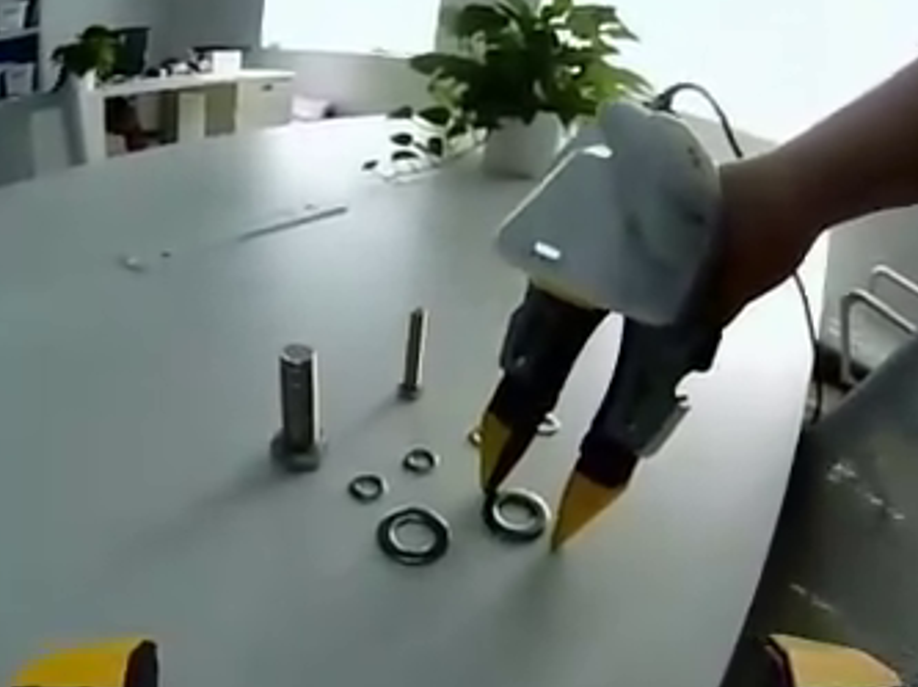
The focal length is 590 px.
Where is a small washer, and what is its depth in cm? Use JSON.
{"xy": [398, 520], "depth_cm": 29.2}
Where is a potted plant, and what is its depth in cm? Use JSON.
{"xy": [527, 67], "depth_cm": 86.7}
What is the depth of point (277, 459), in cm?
32.0
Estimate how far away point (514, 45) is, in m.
0.870
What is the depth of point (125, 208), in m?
0.684
